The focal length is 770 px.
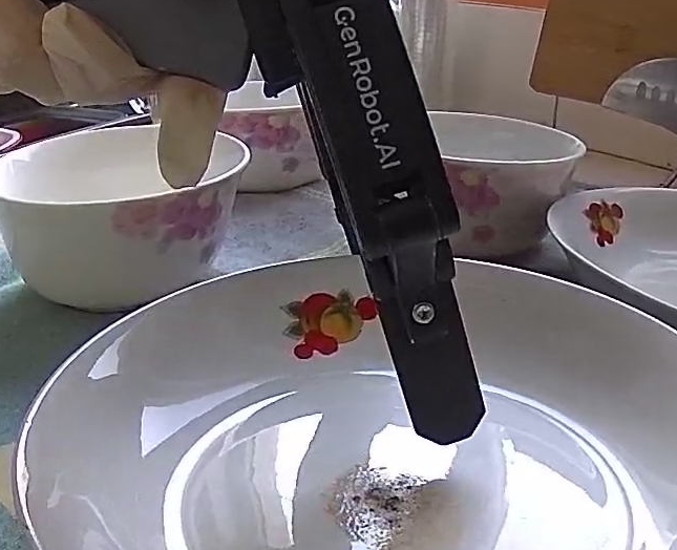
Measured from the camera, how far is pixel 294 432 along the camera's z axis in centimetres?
19.3

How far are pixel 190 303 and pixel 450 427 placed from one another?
80 mm

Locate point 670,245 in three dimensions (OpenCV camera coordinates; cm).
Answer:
(15.9, -2.0, 35.6)

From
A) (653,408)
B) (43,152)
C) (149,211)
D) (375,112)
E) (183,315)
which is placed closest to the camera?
(375,112)

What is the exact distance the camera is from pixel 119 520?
15.2 cm

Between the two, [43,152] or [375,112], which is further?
[43,152]

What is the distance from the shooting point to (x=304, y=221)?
40.0 centimetres

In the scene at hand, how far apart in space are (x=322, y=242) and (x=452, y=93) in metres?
0.305

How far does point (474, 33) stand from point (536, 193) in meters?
0.362

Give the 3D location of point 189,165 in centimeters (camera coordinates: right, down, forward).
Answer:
(-4.1, -3.1, 21.2)

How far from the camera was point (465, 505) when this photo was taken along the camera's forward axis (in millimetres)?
169

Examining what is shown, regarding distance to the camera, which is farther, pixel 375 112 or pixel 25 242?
pixel 25 242

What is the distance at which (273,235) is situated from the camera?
383 mm

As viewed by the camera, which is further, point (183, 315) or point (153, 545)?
point (183, 315)

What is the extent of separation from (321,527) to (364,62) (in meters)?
0.098

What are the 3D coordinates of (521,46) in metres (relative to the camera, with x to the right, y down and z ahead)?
(0.145, -0.195, 0.620)

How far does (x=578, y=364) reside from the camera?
0.202m

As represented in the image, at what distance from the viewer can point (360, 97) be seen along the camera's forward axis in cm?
15.1

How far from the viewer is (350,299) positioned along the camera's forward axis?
0.227 metres

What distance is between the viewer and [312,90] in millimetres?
154

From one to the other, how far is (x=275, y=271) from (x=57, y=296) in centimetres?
11.7

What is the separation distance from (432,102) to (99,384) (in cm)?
49.3

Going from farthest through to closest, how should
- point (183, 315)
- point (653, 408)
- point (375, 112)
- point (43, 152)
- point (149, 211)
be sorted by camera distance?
point (43, 152), point (149, 211), point (183, 315), point (653, 408), point (375, 112)
